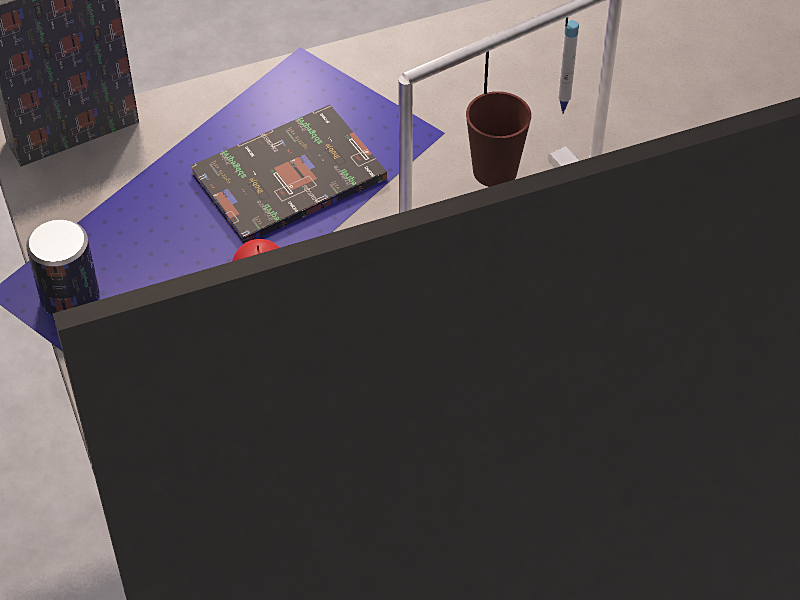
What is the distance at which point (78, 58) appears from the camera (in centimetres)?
220.5

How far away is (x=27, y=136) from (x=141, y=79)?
56.04 inches

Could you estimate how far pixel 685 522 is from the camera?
2.178m

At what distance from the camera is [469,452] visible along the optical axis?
6.074 feet

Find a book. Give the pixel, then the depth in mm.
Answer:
(287, 173), 2261 mm

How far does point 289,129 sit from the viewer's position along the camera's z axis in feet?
7.584

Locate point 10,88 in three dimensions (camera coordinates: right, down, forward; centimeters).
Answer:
(-49.8, -27.0, 218.3)

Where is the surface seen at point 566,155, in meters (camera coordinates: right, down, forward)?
(0.223, -0.193, 2.286)

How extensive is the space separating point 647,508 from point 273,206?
2.018ft

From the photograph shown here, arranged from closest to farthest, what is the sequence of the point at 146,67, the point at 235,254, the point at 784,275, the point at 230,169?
1. the point at 784,275
2. the point at 235,254
3. the point at 230,169
4. the point at 146,67

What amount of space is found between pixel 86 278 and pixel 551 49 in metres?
0.765

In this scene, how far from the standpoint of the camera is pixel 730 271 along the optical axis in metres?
1.774

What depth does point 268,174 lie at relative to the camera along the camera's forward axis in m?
2.260

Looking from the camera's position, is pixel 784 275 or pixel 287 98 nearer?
pixel 784 275

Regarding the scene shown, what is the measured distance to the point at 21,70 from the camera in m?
2.171

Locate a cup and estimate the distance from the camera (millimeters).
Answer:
(497,136), 1942 millimeters

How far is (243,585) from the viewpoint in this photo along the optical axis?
1.885 meters

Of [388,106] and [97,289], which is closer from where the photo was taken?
[97,289]

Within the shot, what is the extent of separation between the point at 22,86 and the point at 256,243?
37.5cm
